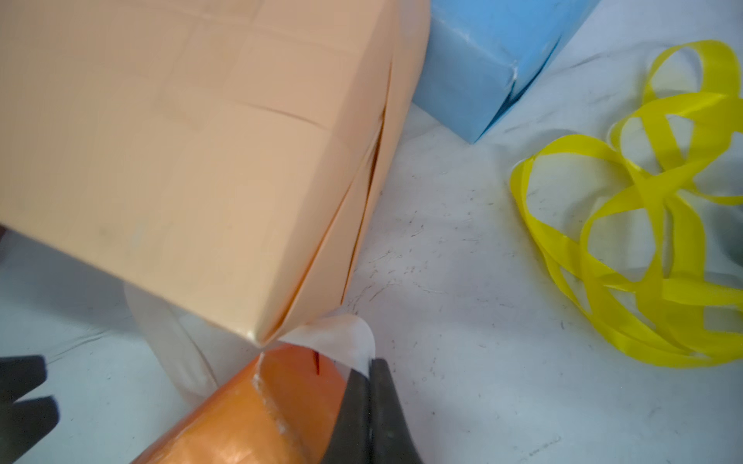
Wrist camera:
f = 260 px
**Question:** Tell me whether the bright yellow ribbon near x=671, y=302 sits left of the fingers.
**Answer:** no

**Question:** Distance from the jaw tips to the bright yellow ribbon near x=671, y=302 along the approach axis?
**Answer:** That'd be 0.070 metres.

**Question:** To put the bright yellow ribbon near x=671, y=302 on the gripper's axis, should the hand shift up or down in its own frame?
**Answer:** Move the gripper down.

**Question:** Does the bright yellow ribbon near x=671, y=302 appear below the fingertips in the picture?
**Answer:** No.

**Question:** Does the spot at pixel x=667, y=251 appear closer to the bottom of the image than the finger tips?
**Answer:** No.

